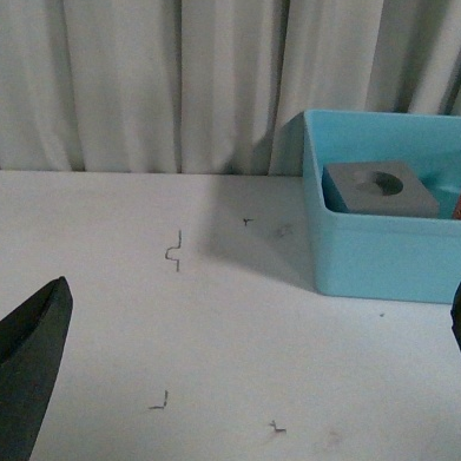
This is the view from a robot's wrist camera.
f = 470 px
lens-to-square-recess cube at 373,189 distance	0.490 meters
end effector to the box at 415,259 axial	0.258 meters
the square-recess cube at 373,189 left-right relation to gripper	Right
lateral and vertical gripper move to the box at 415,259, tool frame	0.179 meters right and 0.203 meters down
